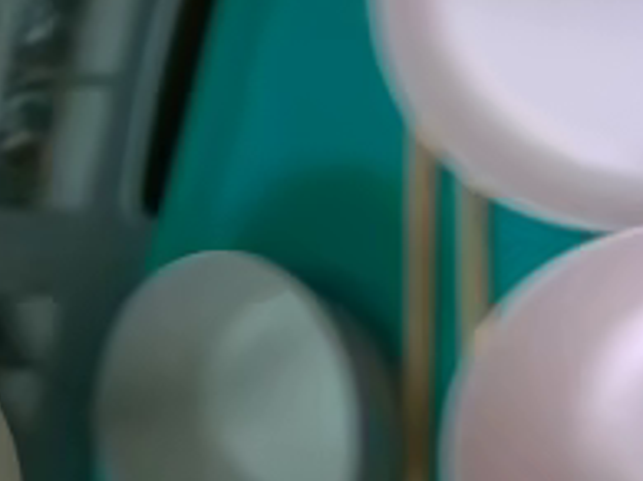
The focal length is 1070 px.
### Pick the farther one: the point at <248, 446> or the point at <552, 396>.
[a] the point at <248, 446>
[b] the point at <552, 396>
a

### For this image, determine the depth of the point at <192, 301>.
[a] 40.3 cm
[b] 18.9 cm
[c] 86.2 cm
a

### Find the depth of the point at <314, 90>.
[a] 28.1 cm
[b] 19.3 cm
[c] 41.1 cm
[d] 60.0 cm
c

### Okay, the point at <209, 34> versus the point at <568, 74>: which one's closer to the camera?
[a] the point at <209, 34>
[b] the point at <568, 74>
b

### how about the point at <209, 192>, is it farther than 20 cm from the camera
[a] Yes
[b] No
a

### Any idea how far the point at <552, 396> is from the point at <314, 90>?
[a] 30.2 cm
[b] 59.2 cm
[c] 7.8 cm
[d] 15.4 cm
d

